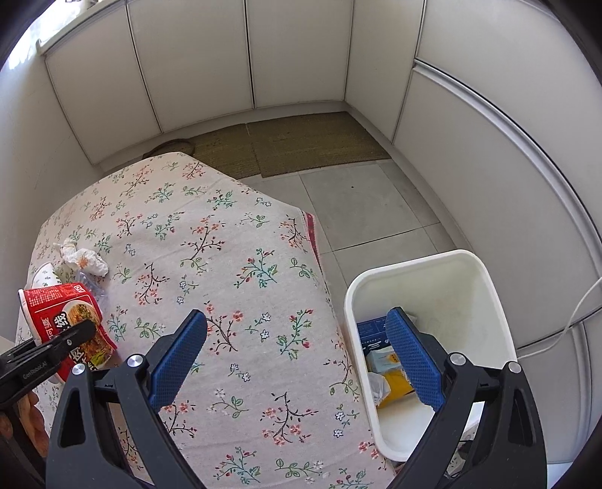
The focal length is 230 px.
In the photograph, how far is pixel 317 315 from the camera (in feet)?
0.744

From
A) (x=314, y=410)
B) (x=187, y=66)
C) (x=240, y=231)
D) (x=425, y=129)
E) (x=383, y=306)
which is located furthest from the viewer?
(x=187, y=66)

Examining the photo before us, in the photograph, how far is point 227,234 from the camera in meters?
0.276

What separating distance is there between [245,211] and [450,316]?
370 mm

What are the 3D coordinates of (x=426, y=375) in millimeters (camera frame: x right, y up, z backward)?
(47, -46, -65)

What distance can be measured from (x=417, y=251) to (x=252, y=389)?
1.788 feet

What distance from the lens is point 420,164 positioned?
0.588 metres

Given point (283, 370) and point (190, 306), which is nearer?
point (283, 370)

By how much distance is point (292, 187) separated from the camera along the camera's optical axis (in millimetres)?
688

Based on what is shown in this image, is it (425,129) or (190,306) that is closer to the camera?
(190,306)

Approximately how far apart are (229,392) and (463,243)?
64.3 cm

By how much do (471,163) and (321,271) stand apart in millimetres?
445

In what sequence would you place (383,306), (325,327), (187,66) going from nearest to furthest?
(325,327), (383,306), (187,66)

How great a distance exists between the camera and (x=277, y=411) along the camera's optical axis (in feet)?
0.581

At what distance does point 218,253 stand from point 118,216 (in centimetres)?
20.4

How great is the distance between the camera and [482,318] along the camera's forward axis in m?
0.245

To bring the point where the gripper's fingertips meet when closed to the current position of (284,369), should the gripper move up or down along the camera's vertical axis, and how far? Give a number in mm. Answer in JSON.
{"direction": "down", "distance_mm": 78}

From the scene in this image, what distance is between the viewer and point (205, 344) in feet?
0.688

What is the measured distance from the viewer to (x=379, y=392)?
32.0 centimetres

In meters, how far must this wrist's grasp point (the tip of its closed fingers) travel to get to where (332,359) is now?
0.106

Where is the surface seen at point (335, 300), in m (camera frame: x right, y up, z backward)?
(0.087, -0.117, -0.509)

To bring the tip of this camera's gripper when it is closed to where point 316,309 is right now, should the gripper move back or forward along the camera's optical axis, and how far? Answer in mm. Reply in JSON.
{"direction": "forward", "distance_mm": 102}

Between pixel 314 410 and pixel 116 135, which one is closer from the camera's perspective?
pixel 314 410

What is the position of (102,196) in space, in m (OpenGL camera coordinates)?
(-0.367, 0.098, -0.316)

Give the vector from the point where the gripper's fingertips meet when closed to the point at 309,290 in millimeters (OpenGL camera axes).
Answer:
(12, -8, -113)

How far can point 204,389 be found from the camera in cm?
18.5

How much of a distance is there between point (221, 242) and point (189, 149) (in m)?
0.752
